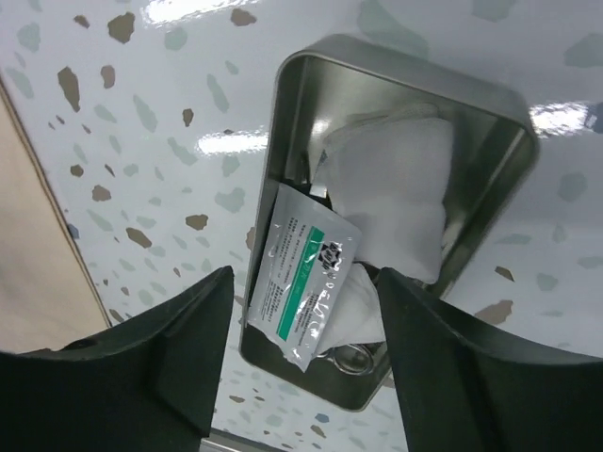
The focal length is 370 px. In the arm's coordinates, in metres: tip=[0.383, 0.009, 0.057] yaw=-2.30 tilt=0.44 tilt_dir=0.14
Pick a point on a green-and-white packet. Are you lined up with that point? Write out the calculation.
Green-and-white packet: pixel (311, 247)
Where the gripper would land: (326, 238)
Error right in the image ~ -0.007 m
Error up in the image ~ -0.007 m
Image right, in the arm's axes = (cos(yaw), sin(yaw)) = (cos(-2.30), sin(-2.30)) = (-0.666, -0.746)
Image up, in the arm's axes = (-sin(yaw), cos(yaw)) = (0.746, -0.666)
Move = error right * image right + error up * image up = -0.007 * (-0.666, -0.746) + (-0.007) * (0.746, -0.666) = (-0.001, 0.010) m
New position = tip + move = (0.383, 0.009) + (-0.001, 0.010) = (0.382, 0.019) m
Distance to move = sqrt((-0.001)**2 + 0.010**2) = 0.010 m
Lined up (within 0.02 m)? 0.010 < 0.02, so yes
